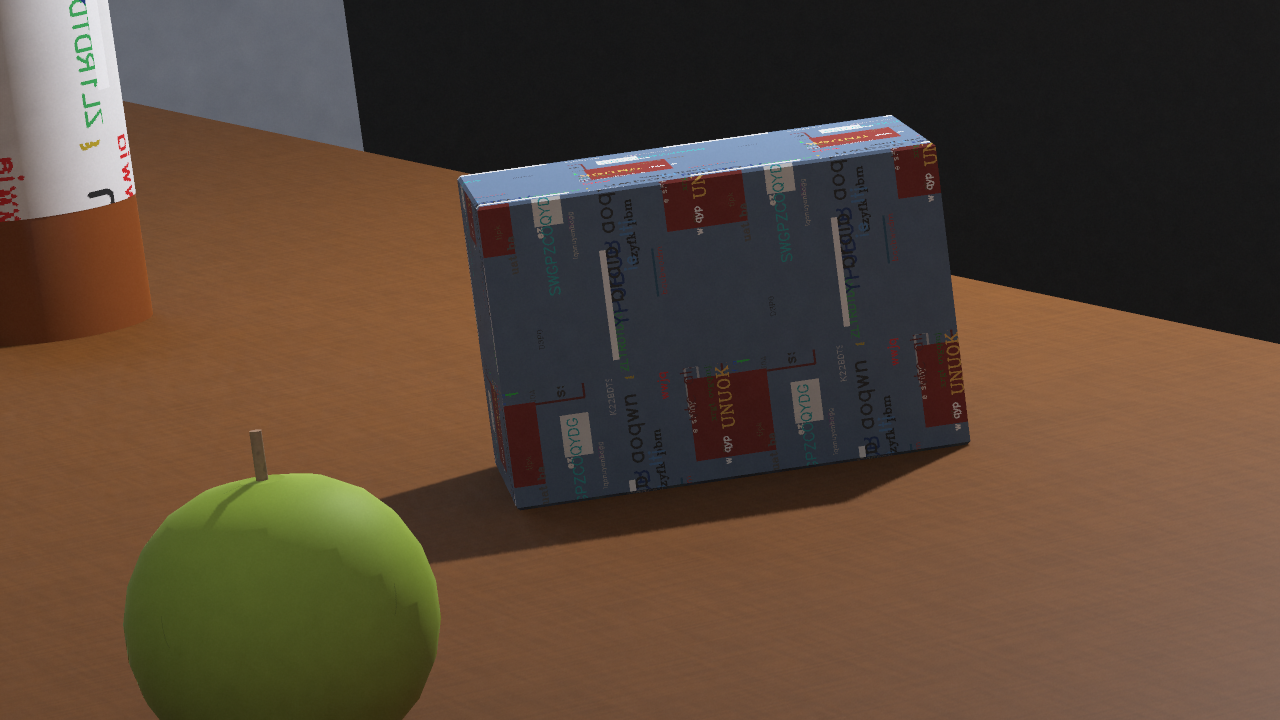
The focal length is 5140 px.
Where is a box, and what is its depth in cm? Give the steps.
Pixel: (714, 310)
Opposite edges: (479, 344), (950, 277)
Span in pixels = sqrt((950 - 479)^2 + (344 - 277)^2) = 476 px
Physical span: about 12.0 cm
Depth = focal length * physical span / span in pixels = 5140 * 12.0 / 476 = 129.6 cm
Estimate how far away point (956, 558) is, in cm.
115.6
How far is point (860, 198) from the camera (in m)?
1.27
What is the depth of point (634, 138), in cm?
234.6
